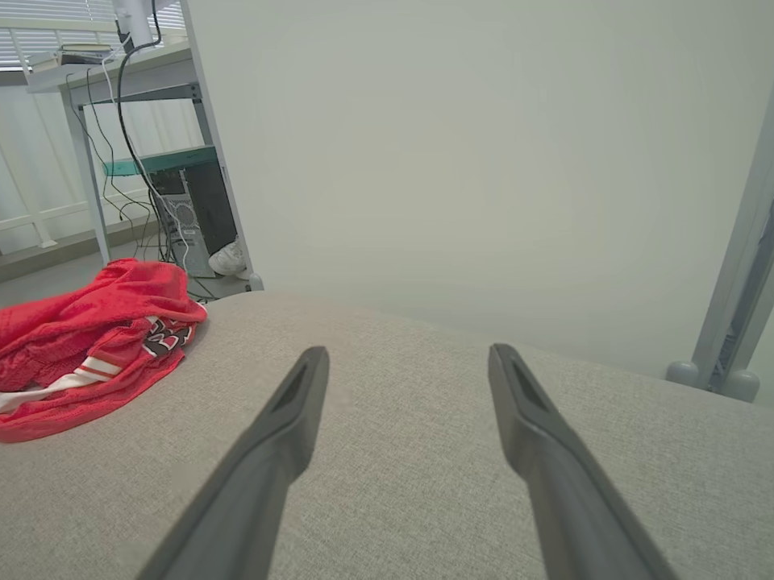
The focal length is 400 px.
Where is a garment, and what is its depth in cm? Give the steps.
Location: (76, 350)
Edge pixels: (50, 298), (100, 416)
Size in pixels = √((100 - 50)² + (416 - 298)²) = 128 px
Physical size ≈ 12.1 cm
Depth = focal length × physical size / size in pixels = 400 × 12.1 / 128 = 37.8 cm
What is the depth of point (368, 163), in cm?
73.1
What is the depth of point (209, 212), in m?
1.631
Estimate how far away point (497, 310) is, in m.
0.720
